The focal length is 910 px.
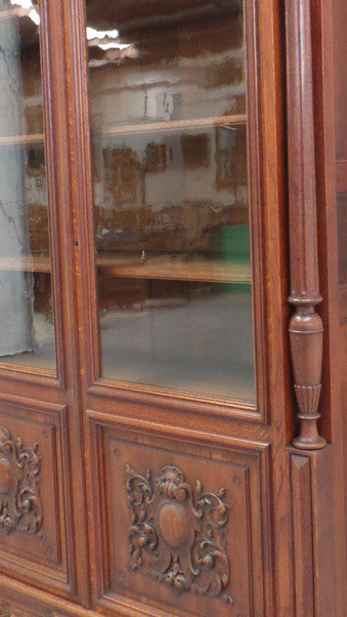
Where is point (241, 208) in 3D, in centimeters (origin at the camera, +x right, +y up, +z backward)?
(13, 19, -176)

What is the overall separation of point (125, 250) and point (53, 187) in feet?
0.72

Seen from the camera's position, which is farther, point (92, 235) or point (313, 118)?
point (92, 235)

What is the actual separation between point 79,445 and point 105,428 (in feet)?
0.33

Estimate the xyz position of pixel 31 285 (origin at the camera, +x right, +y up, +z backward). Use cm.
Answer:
(-35, 6, -224)

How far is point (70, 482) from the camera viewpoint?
2150 millimetres

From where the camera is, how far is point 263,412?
1.71 meters

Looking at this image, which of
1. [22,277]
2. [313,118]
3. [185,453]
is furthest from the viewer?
[22,277]

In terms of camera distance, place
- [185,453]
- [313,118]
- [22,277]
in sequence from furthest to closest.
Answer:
[22,277] > [185,453] > [313,118]

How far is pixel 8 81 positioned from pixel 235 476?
1.14m

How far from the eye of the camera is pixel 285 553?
172cm

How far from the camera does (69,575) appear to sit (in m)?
2.17

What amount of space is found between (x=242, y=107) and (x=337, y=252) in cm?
33

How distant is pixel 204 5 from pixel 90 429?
0.95 m

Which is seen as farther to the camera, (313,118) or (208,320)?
(208,320)

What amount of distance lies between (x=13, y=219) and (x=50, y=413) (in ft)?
1.65

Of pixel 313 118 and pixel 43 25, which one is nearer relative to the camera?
pixel 313 118

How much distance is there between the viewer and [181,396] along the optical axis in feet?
6.10

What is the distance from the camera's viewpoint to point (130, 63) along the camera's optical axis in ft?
6.47

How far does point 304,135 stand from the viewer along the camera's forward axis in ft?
5.20

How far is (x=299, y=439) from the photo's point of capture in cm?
168

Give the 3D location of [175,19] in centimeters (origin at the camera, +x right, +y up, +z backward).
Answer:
(0, 61, -189)

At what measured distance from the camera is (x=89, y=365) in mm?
2039
